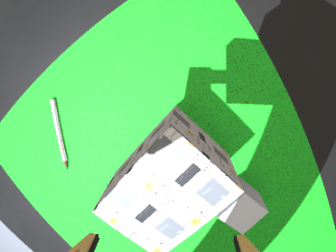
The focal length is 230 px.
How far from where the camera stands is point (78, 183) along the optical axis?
0.967 ft

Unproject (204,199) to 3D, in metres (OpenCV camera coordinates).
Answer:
(0.031, 0.062, 0.187)

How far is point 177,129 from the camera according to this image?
0.587ft

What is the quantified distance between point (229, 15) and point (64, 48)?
190 mm

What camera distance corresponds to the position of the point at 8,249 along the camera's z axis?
5.117 feet

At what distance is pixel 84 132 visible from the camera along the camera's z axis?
0.900 feet

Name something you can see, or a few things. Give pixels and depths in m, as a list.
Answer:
- pencil (59, 132): 0.271 m
- cube (244, 210): 0.238 m
- box (169, 186): 0.187 m

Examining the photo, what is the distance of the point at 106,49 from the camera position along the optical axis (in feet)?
0.809

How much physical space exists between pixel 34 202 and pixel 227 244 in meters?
0.308

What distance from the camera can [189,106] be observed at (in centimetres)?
25.7

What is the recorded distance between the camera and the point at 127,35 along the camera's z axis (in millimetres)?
241

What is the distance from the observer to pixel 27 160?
29.3 cm

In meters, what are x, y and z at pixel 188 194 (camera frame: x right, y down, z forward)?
(0.017, 0.057, 0.187)
